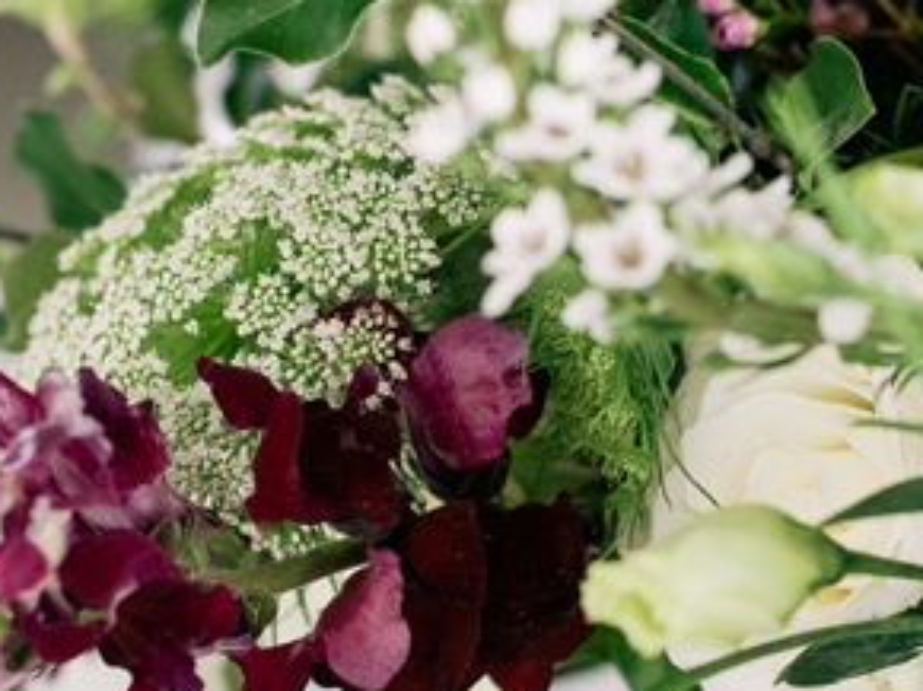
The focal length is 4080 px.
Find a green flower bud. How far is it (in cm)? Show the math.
Pixel: (714, 581)
Edges: (590, 612), (838, 552)
Apparent size = √((838 − 590)² + (612 − 552)²) = 255 px
Physical size ≈ 3.5 cm
Distance = focal length × physical size ÷ apparent size = 4080 × 3.5 ÷ 255 = 56.0 cm
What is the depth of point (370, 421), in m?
0.630
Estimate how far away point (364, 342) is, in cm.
64.7
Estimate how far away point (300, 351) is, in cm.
64.9
